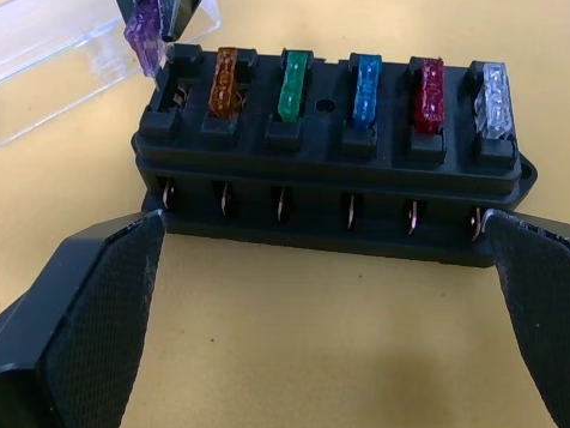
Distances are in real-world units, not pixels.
[INFO] pixel (272, 273) / pixel (187, 170) distance: 0.034 meters
[INFO] pixel (402, 211) z distance from camera: 0.116 meters
[INFO] line length pixel (369, 186) to pixel (264, 247): 0.035 meters
[INFO] depth reading for pixel (187, 170): 0.115 meters
[INFO] pixel (264, 247) camera depth: 0.128 meters
[INFO] pixel (384, 42) camera distance: 0.164 meters
